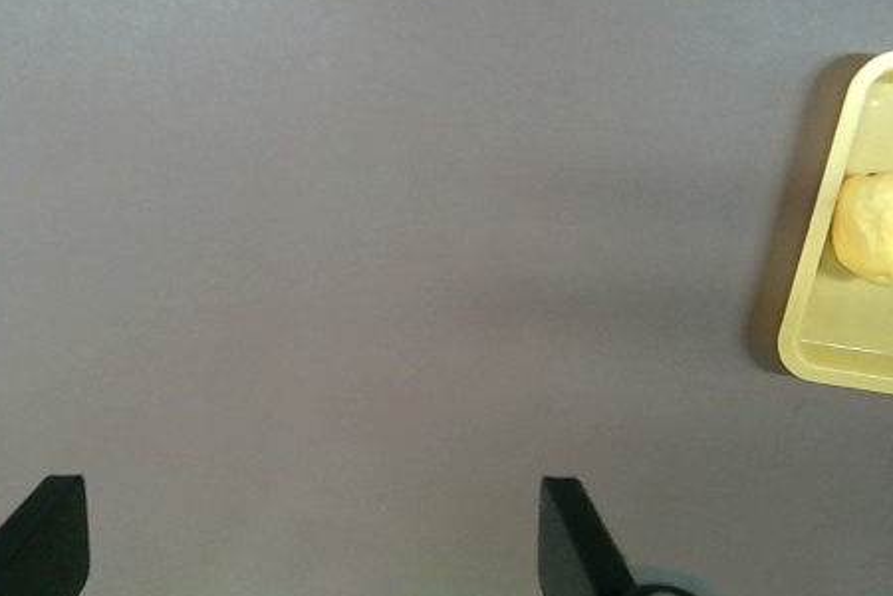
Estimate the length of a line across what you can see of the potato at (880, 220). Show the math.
Actual size ≈ 8.2 cm
Opposite edges: (876, 282), (884, 173)
Apparent size = √((884 − 876)² + (282 − 173)²) = 109 px
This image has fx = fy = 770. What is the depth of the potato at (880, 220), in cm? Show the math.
Distance = focal length × actual size ÷ apparent size = 770 × 8.2 ÷ 109 = 57.9 cm
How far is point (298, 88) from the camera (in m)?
0.61
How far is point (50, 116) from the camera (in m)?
0.63
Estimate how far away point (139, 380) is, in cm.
67.4
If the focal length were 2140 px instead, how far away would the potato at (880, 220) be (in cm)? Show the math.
Distance = focal length × actual size ÷ apparent size = 2140 × 8.2 ÷ 109 = 161.0 cm
